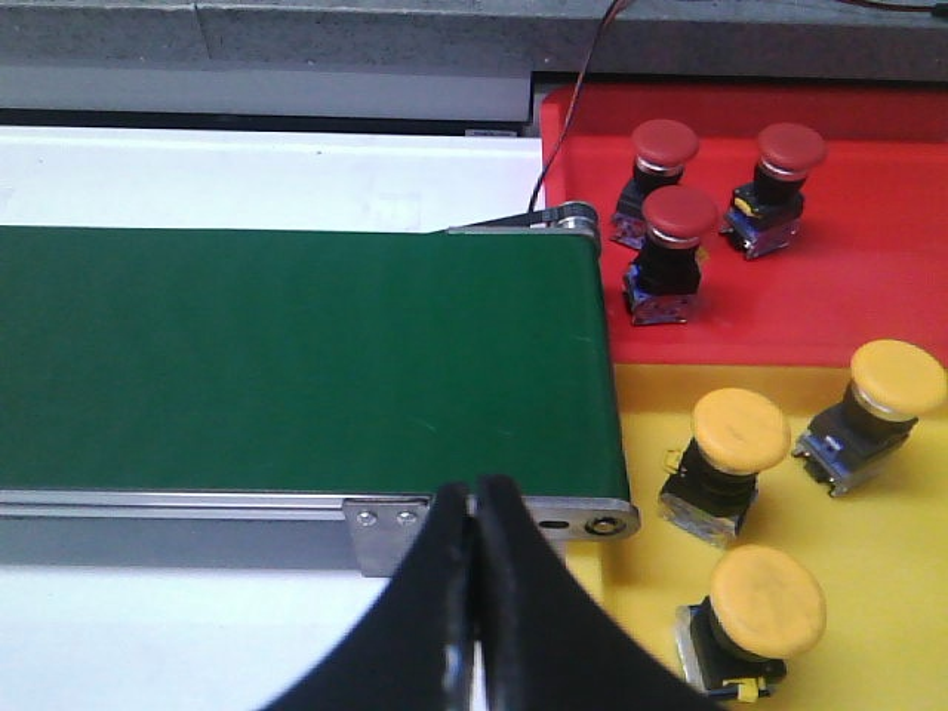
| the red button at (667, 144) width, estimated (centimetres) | 3.5 |
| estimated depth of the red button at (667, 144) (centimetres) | 41.1 |
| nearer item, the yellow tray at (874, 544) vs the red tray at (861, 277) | yellow tray |
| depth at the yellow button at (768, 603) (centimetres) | 24.5 |
